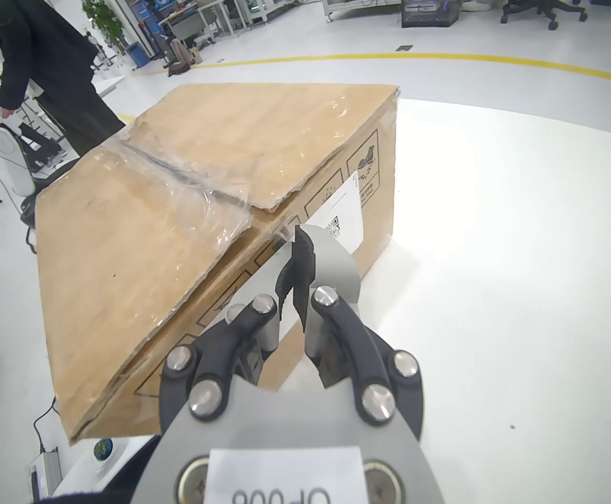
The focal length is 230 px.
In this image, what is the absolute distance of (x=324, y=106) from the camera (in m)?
0.151

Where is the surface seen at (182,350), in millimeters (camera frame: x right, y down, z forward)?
(-36, 33, 71)

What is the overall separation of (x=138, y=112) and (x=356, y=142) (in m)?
3.914

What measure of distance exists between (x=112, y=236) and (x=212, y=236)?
85mm

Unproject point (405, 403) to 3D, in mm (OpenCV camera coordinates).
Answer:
(30, 44, 61)

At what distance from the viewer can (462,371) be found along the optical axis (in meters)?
0.180

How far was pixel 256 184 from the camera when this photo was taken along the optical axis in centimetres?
13.5

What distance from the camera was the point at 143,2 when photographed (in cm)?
376.1

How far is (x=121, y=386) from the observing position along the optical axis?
0.101m

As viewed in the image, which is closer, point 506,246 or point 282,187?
point 282,187

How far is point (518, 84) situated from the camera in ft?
3.991

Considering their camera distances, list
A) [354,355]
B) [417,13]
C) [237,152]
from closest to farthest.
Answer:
1. [354,355]
2. [237,152]
3. [417,13]

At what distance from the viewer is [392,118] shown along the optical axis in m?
0.153

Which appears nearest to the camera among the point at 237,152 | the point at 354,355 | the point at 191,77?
the point at 354,355

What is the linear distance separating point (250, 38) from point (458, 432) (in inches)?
182.75

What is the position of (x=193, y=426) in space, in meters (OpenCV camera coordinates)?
(-0.026, 0.045, 0.054)

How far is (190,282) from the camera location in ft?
0.366

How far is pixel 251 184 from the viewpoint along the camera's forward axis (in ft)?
0.445

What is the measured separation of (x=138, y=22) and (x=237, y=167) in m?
6.612

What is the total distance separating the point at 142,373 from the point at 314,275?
9.4 centimetres

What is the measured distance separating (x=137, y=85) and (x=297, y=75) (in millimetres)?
3562

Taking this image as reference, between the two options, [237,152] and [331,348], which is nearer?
[331,348]
